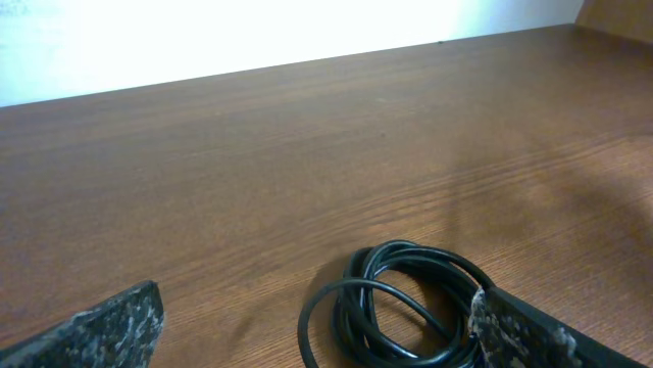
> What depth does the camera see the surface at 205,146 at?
It's about 40.2 cm away.
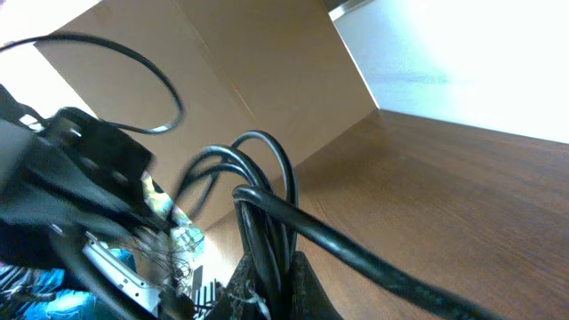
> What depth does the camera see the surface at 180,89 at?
It's about 91.0 cm away.
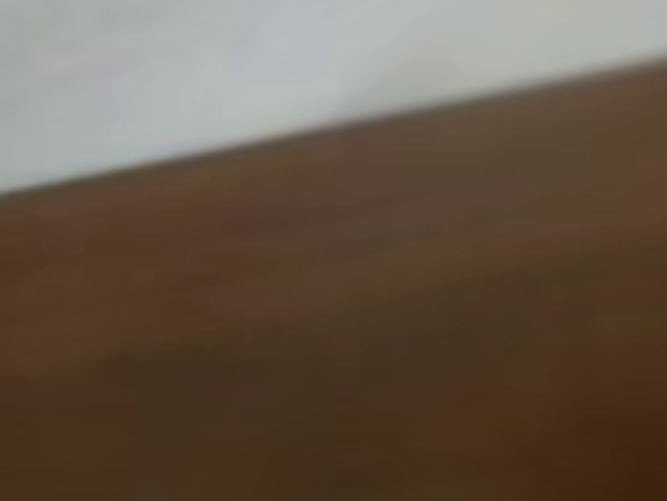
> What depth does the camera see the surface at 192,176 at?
It's about 69.2 cm away.
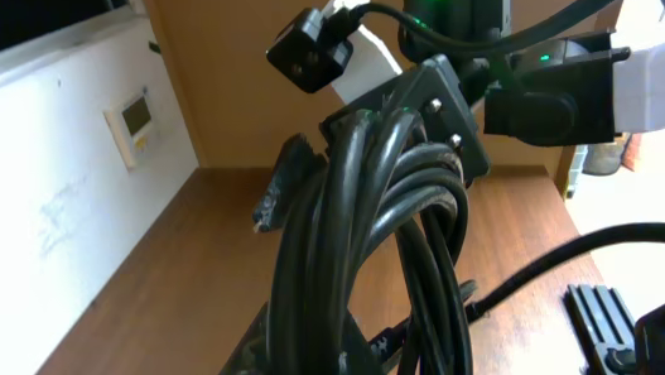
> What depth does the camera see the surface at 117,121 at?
It's about 73.2 cm away.
